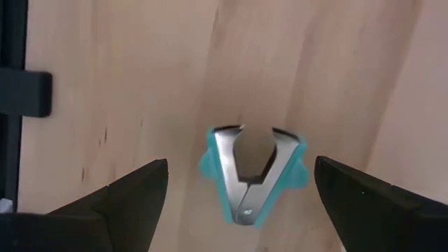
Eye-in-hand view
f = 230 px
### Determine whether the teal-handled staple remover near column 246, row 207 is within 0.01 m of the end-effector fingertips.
no

